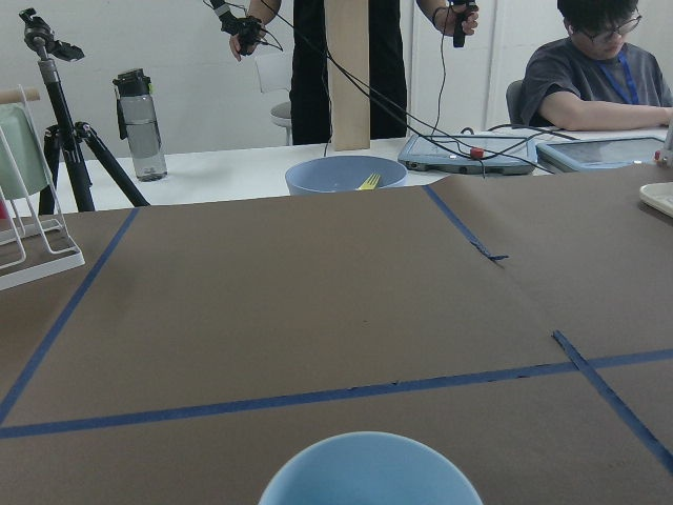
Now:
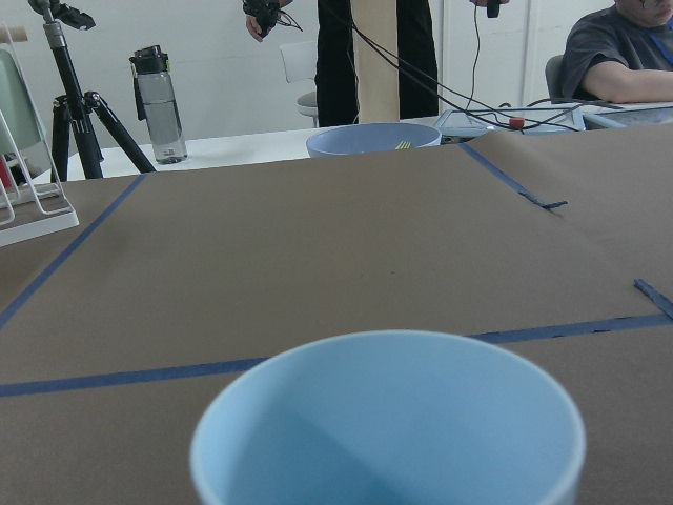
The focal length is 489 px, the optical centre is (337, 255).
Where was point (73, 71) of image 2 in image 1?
[65, 103]
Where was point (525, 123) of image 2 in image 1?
[484, 154]
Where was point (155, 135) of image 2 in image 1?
[136, 152]
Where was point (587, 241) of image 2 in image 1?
[521, 293]
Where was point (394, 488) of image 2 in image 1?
out of view
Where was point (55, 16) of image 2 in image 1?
[49, 52]
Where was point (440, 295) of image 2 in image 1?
[402, 342]
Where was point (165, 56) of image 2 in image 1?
[148, 79]
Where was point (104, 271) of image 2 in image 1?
[117, 314]
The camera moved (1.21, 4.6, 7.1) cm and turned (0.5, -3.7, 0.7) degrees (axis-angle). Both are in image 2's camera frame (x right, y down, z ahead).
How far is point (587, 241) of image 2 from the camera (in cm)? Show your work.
Match in image 1: (521, 293)
Lens distortion: small
Corrected for the turn = (521, 293) rotated by (-0.5, 3.7, -0.7) degrees = (559, 296)
Parallax in y = 296 - 241 = 55 px
Pixels from centre = 296 - 255 = 41 px
Depth = (focal length × move down - pixels from centre × move ahead) / parallax = (489 × 4.6 - 41 × 7.1) / 55 = (2249.4 - 291.1) / 55 = 1958.3 / 55 = 35.6 cm
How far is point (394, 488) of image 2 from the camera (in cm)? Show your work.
Match in image 1: out of view, so can't triangulate
Estimated depth ≈ 15.9 cm
